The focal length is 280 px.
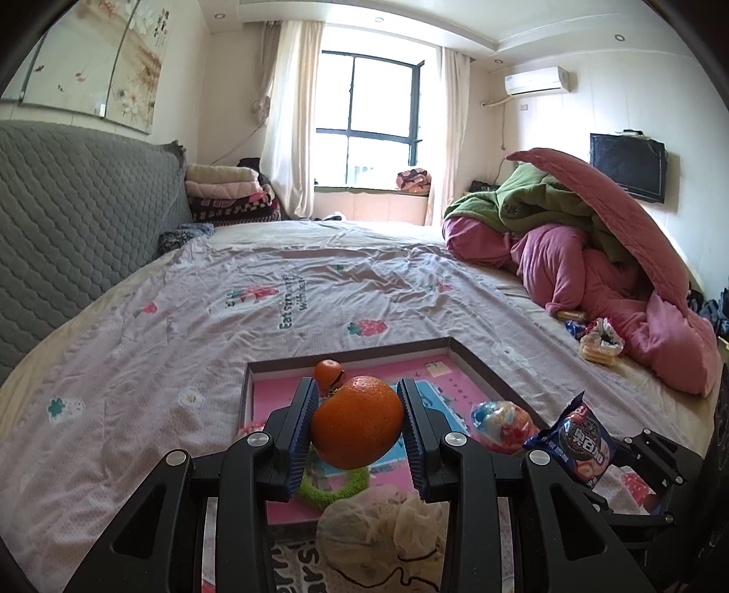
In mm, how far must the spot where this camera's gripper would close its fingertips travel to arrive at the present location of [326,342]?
324

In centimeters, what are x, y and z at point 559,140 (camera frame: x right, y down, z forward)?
(192.8, -167.0, 181.6)

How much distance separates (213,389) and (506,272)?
945 millimetres

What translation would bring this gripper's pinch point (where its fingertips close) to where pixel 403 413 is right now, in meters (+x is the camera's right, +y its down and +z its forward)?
(0.016, 0.002, -0.031)

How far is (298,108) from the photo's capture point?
2.050 m

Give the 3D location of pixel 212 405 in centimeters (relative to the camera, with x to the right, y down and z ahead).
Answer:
(-17.7, 11.0, 29.1)

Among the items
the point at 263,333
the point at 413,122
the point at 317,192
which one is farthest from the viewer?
the point at 413,122

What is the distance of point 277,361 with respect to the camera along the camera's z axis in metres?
0.353

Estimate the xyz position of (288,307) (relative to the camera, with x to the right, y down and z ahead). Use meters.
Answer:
(-0.141, -0.011, 0.541)

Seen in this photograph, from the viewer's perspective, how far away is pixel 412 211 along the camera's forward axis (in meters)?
2.951

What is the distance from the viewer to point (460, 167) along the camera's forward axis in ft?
9.104

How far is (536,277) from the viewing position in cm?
65.8

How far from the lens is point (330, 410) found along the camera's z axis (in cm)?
9.2

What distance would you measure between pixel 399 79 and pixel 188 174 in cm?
307.4

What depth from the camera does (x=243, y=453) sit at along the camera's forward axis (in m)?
0.069

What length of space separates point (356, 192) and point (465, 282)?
236.9 centimetres

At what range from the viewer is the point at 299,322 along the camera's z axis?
1.637 feet

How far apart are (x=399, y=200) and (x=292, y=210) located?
1.185m

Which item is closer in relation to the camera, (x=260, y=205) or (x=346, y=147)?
(x=260, y=205)

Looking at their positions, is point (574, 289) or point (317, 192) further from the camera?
point (317, 192)

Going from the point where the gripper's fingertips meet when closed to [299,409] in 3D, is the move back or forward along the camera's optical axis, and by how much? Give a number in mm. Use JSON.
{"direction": "back", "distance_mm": 37}

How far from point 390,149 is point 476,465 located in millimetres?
3831

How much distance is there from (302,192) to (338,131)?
4.214 ft

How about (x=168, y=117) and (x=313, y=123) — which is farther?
(x=313, y=123)

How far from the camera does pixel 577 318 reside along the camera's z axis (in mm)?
523

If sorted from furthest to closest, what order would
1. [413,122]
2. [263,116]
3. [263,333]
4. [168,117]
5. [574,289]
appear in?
1. [413,122]
2. [263,116]
3. [168,117]
4. [574,289]
5. [263,333]

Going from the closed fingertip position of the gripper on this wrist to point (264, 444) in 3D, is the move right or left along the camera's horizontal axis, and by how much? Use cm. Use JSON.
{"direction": "left", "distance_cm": 2.8}
